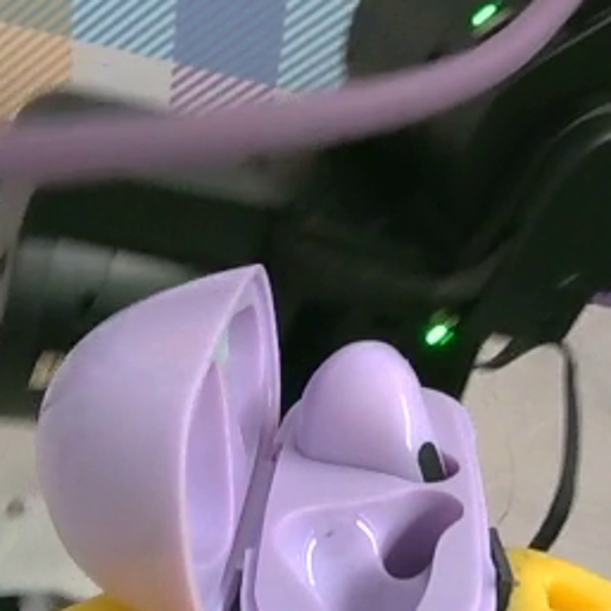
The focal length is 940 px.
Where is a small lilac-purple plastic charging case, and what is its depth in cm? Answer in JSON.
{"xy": [184, 498], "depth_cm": 6.7}
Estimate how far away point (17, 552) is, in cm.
24.2
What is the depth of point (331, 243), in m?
0.189
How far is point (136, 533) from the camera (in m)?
0.067
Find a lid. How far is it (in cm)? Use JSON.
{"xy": [158, 414], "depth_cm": 6.9}
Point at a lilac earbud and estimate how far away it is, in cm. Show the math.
Pixel: (364, 419)
Opposite edges: (306, 393), (429, 418)
Size in the image = sqrt((429 - 306)**2 + (418 - 393)**2) = 126 px
True size ~ 1.2 cm
Distance = focal length * true size / size in the image = 940 * 1.2 / 126 = 9.0 cm
